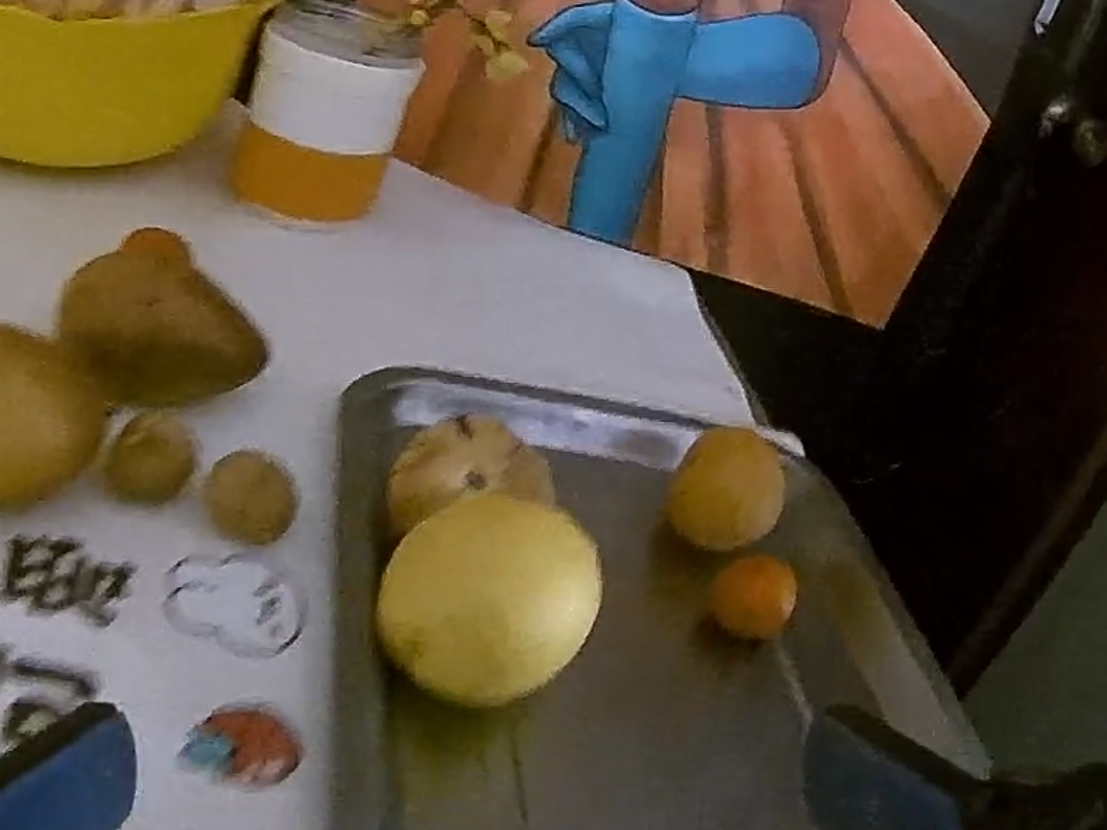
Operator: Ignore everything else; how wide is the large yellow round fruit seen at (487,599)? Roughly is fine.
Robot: ~6 centimetres
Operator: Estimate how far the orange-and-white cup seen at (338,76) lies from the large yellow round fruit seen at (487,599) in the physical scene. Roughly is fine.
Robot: ~31 centimetres
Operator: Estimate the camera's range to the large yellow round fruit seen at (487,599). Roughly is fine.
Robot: ~27 centimetres
